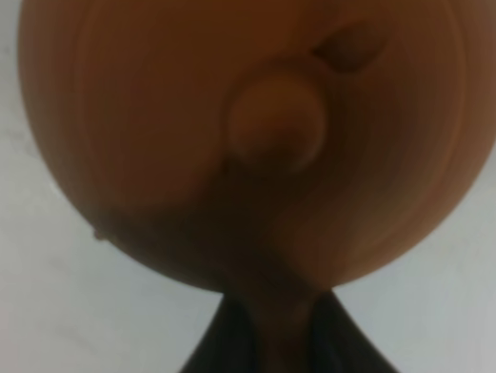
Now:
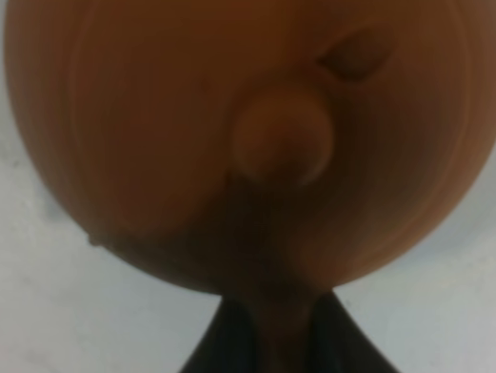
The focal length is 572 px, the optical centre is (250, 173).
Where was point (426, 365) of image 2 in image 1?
[415, 336]
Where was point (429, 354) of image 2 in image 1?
[418, 326]
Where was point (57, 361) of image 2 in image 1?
[86, 333]
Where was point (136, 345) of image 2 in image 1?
[156, 319]
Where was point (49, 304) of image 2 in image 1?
[78, 284]
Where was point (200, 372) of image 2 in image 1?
on the gripper
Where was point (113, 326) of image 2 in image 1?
[135, 303]
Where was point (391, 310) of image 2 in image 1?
[383, 287]
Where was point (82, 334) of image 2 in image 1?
[107, 309]
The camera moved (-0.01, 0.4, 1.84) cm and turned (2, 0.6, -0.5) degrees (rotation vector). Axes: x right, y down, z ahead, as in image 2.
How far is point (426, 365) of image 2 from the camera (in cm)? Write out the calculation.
In image 1: (415, 336)
Lens distortion: small
Corrected for the turn = (415, 336) rotated by (-2, -0.6, 0.5) degrees = (409, 359)
Parallax in x = 409 − 426 = -17 px
Pixels from centre = 409 − 250 = 159 px
Depth = (focal length × move right − pixels from centre × move ahead) / parallax = (572 × (-0.01) − 159 × 1.84) / (-17) = (-5.72 − 292.56) / (-17) = -298.28 / (-17) = 17.5 cm
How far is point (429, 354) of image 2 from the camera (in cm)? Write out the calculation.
In image 1: (418, 326)
Lens distortion: small
Corrected for the turn = (418, 326) rotated by (-2, -0.6, 0.5) degrees = (412, 349)
Parallax in x = 412 − 429 = -17 px
Pixels from centre = 412 − 250 = 162 px
Depth = (focal length × move right − pixels from centre × move ahead) / parallax = (572 × (-0.01) − 162 × 1.84) / (-17) = (-5.72 − 298.08) / (-17) = -303.8 / (-17) = 17.9 cm
